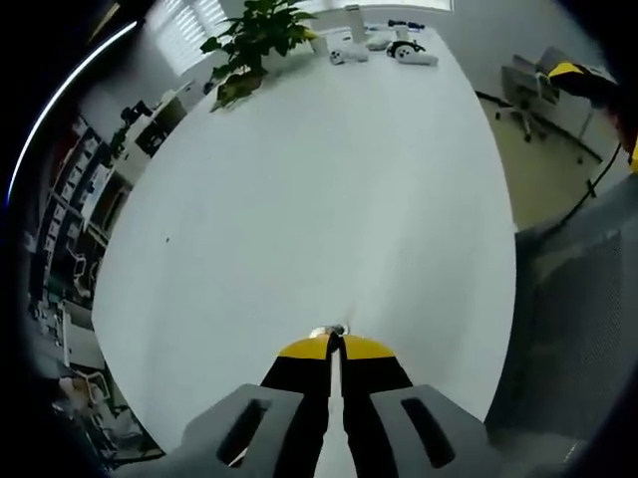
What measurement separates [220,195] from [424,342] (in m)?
0.398

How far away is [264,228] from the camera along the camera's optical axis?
29.4cm

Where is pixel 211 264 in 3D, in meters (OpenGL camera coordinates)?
(-0.190, -0.034, -0.293)

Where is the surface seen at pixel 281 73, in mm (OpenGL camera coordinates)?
(-193, 648, -594)

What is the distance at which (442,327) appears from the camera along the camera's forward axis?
0.626 feet

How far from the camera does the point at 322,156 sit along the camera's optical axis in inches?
12.82

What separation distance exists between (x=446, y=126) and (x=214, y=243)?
452mm

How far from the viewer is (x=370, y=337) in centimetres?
20.6

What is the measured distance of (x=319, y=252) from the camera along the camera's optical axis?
0.259 metres

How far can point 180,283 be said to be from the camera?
0.296 m

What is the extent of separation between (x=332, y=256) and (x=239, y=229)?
158 mm

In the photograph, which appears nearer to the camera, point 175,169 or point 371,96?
point 371,96

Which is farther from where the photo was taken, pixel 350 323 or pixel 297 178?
pixel 297 178

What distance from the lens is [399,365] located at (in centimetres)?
7.4

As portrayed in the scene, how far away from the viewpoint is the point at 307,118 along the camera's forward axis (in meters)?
0.390

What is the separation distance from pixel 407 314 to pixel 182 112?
139.92 inches

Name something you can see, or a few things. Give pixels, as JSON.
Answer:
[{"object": "thin washer", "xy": [329, 331]}]

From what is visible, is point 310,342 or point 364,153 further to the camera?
point 364,153
